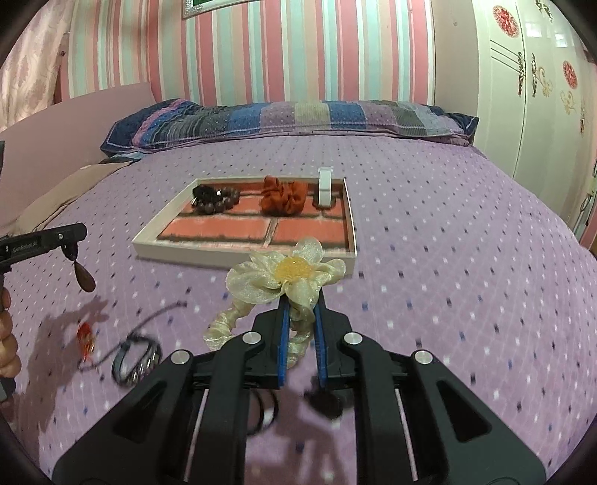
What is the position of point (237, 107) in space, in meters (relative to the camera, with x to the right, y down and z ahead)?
(-0.383, -0.817, 1.252)

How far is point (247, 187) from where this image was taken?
0.482 meters

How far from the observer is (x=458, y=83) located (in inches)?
35.78

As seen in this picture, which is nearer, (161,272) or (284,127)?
(161,272)

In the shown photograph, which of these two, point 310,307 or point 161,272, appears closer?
point 310,307

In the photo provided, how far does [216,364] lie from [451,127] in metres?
1.347

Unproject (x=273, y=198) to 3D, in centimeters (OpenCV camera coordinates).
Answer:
(-4.1, -6.5, 38.2)

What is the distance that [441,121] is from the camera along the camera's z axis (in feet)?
3.145

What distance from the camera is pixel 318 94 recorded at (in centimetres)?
141.8

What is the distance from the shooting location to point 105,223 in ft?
1.398

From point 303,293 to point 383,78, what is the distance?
1.754 meters

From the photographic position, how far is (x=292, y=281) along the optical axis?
0.107 meters

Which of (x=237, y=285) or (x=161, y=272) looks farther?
(x=161, y=272)

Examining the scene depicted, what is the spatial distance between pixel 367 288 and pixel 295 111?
977 millimetres

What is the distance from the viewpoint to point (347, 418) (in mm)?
138

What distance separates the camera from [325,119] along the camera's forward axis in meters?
0.959

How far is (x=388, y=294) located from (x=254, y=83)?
5.618 feet
